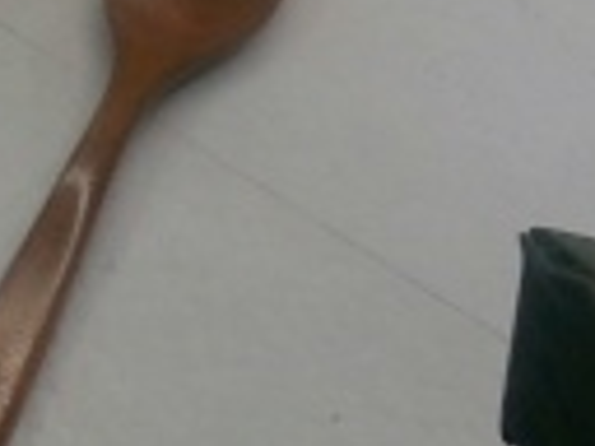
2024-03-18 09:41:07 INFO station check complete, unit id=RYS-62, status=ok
Pixel column 295, row 58 is less than 14 cm from camera, true? Reply YES or NO. Answer: NO
Depth estimate for pixel column 216, row 109, please. Report lengths in centimeters. No need to be exact. Reply in plain English. Answer: In this image, the depth of pixel column 216, row 109 is roughly 22 cm.
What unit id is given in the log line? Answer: RYS-62
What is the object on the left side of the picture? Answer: A brown spoon
distance camera the brown wooden spoon at column 90, row 164
Report lengths in centimeters. No need to be exact. Reply in plain English. Answer: In this image, the depth of the brown wooden spoon at column 90, row 164 is roughly 20 cm.
what depth is pixel column 364, row 53 at
Report lengths in centimeters. No need to be exact. Reply in plain English. Answer: From the lens, pixel column 364, row 53 is about 24 cm away.
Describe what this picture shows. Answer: A brown spoon lies on a light grey surface with a thin line across it, and part of a dark object shows at the lower right.
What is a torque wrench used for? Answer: A torque wrench is used to tighten a bolt or nut to a set torque.
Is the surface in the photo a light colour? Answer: Yes, the surface is light grey.
